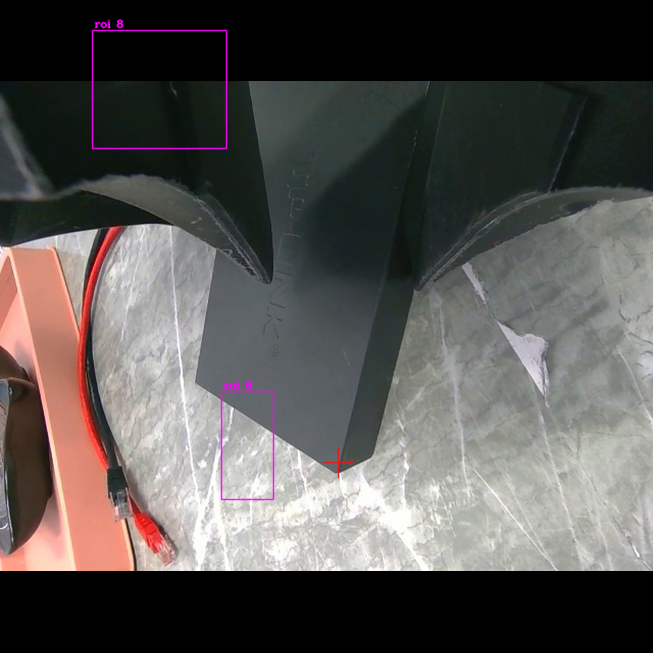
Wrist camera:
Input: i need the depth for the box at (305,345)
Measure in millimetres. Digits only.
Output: 160
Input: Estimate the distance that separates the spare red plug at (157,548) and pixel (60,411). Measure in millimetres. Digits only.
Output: 143
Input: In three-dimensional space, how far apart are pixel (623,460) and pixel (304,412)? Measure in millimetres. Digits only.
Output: 107
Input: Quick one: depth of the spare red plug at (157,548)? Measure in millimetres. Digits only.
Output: 272
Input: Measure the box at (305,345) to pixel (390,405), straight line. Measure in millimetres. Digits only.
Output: 44
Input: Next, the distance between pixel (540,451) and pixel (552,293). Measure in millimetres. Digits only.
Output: 52
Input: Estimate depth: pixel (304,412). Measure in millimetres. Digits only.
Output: 160
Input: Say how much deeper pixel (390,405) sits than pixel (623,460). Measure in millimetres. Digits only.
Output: 50
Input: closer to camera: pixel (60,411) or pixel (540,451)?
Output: pixel (540,451)
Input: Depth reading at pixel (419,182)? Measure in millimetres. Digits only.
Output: 136
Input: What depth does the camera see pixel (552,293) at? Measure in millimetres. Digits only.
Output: 130
